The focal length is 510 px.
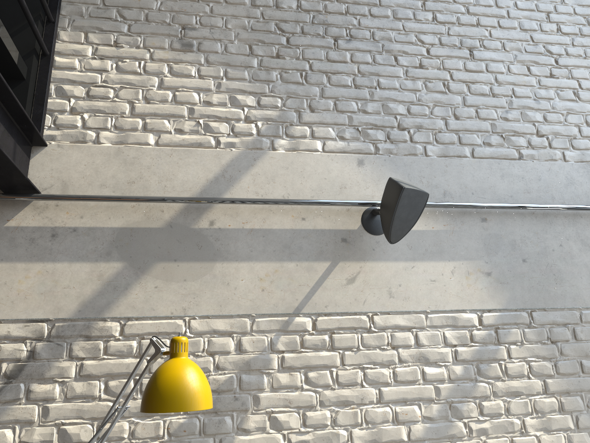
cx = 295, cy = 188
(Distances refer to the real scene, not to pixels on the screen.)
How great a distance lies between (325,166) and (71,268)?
1.24 metres

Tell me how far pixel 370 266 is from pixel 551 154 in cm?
126

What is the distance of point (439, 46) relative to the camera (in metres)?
2.91

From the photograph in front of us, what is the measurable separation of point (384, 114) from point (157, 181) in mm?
1217

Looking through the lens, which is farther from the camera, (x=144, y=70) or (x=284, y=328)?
(x=144, y=70)

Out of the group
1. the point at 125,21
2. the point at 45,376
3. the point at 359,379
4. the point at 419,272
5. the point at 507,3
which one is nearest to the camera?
the point at 45,376

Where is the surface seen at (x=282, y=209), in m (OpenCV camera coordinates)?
(-0.06, 0.10, 2.41)

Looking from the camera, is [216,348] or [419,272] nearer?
[216,348]

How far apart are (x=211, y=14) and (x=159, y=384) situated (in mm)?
1960

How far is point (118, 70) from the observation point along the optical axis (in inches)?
98.4

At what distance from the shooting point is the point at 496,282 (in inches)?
97.9

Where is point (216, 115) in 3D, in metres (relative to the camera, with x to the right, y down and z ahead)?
(-0.39, -0.36, 2.51)

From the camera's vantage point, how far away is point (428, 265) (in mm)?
2452

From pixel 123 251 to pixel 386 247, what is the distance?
1207 millimetres

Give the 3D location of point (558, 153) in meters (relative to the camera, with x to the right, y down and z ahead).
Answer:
(1.45, -0.19, 2.81)

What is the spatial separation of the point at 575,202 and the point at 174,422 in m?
2.27

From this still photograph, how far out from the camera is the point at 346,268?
93.4 inches

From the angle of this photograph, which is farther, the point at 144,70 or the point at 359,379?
the point at 144,70

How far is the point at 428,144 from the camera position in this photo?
8.82 ft

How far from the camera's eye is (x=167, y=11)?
2.67m

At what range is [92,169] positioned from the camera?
231 centimetres

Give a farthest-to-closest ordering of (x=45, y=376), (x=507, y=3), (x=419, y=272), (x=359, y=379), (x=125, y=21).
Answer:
1. (x=507, y=3)
2. (x=125, y=21)
3. (x=419, y=272)
4. (x=359, y=379)
5. (x=45, y=376)

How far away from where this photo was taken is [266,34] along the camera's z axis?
2.72 metres
